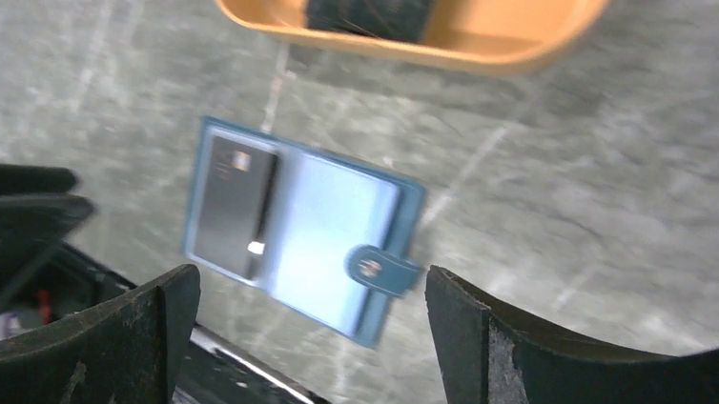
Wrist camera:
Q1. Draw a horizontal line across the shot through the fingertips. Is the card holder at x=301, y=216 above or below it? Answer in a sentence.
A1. The card holder at x=301, y=216 appears above the fingertips in the shot.

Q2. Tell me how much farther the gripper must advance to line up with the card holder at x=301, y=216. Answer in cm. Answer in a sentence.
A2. To be level with the card holder at x=301, y=216, the gripper must still advance 8.6 cm.

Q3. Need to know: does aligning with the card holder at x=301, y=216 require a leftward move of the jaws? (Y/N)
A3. Y

